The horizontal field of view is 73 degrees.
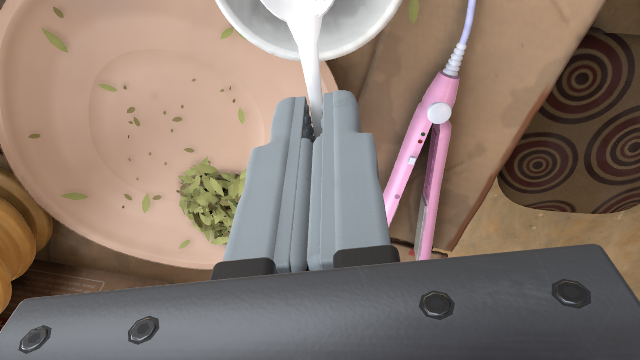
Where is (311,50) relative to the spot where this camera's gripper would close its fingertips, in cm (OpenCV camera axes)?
(-0.3, -2.5, -1.1)

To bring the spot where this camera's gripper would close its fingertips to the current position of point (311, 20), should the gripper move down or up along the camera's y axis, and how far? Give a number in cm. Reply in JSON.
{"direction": "up", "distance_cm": 3.4}

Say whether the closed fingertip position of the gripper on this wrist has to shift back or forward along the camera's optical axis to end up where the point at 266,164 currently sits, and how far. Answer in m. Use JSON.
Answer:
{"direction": "back", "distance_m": 0.039}

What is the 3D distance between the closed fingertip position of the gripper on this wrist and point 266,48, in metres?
0.052

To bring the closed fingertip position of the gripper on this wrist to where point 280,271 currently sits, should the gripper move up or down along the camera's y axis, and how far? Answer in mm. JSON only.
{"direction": "down", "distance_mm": 36}

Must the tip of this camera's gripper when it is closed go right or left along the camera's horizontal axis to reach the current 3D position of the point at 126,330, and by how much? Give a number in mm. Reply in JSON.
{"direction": "left", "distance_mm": 30}

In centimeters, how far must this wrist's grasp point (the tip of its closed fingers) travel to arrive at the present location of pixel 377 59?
16.6

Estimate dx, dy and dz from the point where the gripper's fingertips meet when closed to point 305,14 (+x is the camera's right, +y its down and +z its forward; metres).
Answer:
(-0.005, -0.036, -0.012)

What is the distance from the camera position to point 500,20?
0.282 meters

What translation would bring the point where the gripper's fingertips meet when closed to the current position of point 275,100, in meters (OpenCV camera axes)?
(-0.032, -0.039, 0.158)

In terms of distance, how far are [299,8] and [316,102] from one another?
3.1 centimetres

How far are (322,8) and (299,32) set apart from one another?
0.010 meters

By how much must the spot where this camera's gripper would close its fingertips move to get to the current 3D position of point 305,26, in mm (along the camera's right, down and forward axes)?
(-5, -32, -12)

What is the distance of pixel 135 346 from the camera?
0.063m

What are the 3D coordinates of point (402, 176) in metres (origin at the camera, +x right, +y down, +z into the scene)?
(0.063, -0.003, 0.329)

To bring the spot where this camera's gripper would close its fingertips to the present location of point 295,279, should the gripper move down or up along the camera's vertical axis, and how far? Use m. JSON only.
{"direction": "down", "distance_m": 0.033}

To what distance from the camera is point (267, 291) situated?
67mm

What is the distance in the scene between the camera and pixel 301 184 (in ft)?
0.347

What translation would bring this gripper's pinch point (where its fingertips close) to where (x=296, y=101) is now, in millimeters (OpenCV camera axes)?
(-8, -8, -11)
